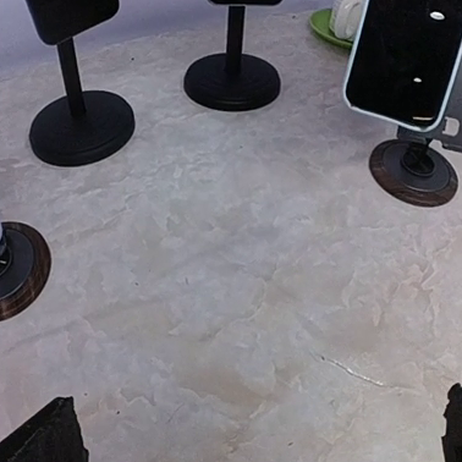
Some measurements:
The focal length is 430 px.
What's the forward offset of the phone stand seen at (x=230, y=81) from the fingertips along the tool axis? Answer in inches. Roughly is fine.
17 in more.
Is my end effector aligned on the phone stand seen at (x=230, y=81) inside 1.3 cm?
no
